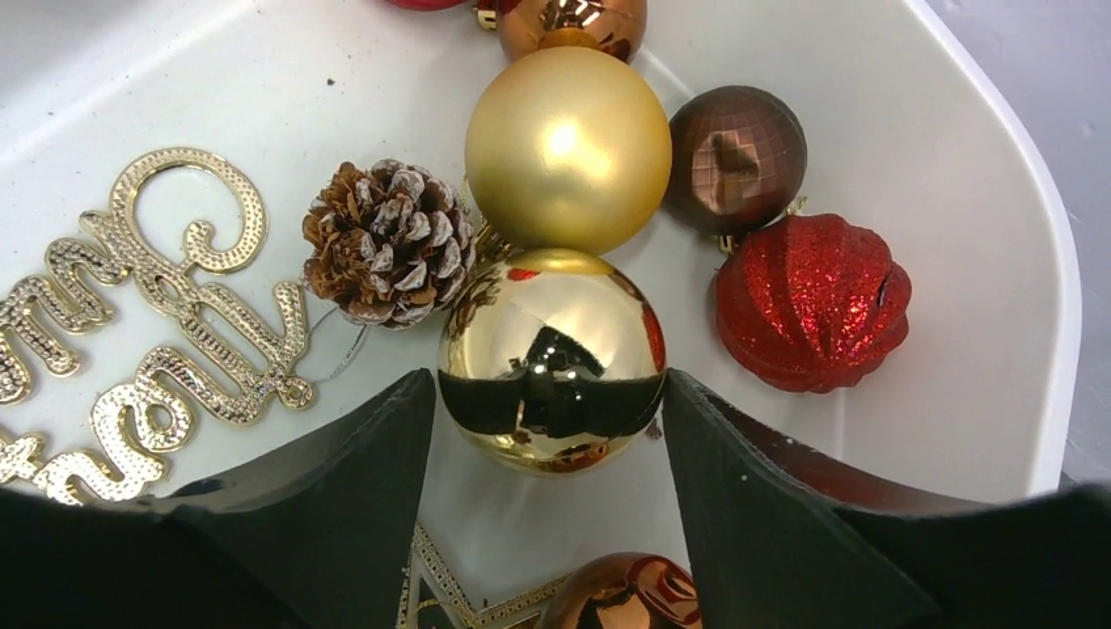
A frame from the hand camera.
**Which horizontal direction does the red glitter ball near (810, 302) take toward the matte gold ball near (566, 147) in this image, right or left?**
left

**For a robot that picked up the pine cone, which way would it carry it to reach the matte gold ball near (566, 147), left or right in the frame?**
right

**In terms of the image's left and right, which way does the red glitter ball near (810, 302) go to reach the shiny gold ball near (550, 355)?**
left

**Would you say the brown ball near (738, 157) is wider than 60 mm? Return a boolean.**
false

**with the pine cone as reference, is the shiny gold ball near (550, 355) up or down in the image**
down

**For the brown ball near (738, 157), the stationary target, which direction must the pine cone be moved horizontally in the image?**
right

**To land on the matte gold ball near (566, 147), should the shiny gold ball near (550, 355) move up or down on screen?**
up

